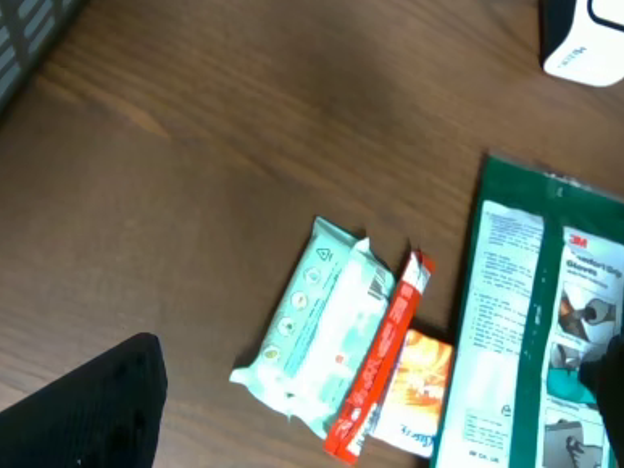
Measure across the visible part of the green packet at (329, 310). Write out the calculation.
Real size ≈ 12.9 cm
Edge pixels: (276, 409), (368, 241)
Size in pixels = sqrt((368 - 276)^2 + (409 - 241)^2) = 192 px
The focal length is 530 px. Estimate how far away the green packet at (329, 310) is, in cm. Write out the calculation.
Distance from the camera = focal length * real size / size in pixels = 530 * 12.9 / 192 = 35.6 cm
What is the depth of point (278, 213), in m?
0.38
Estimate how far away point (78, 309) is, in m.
0.32
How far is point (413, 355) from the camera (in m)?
0.36
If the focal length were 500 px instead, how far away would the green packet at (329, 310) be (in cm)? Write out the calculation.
Distance from the camera = focal length * real size / size in pixels = 500 * 12.9 / 192 = 33.6 cm
